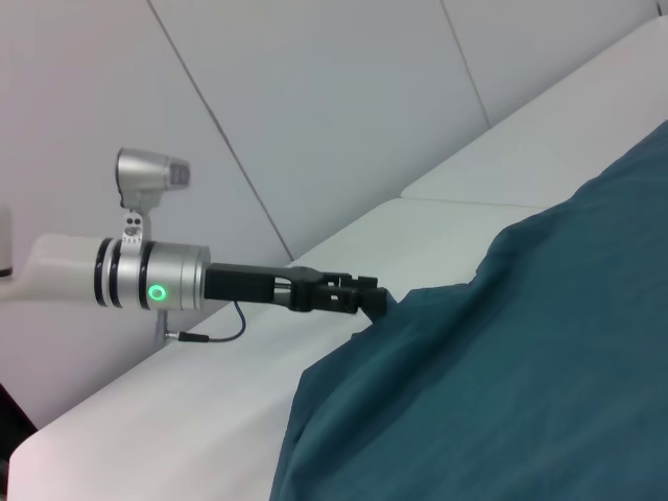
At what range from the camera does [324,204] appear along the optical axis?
936 millimetres

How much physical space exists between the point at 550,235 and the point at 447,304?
0.430 ft

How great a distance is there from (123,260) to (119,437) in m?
0.270

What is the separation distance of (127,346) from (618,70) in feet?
2.638

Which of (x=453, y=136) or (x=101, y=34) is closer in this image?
(x=101, y=34)

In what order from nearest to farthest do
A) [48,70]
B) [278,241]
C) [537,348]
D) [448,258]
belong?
[537,348], [448,258], [48,70], [278,241]

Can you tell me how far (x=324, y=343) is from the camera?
62.8 cm

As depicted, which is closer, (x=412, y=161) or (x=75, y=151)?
(x=75, y=151)

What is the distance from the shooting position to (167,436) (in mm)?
616

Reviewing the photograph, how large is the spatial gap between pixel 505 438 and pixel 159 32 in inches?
25.67

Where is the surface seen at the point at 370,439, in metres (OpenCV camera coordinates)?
(0.021, 0.130, 0.443)

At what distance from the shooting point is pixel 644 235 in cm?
51.0

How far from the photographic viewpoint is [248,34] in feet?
2.769

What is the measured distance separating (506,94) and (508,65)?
0.045m

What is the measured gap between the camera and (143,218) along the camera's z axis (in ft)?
1.672

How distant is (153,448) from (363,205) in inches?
19.25

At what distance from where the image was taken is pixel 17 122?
0.750m

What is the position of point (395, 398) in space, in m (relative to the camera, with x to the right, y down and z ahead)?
(0.041, 0.108, 0.471)

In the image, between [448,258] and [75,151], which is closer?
[448,258]

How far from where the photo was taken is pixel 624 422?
353mm

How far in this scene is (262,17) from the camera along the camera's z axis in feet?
2.779

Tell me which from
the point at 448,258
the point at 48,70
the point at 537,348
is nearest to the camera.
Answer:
the point at 537,348

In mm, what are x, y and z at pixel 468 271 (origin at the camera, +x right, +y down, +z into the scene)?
(124, 18, 612)
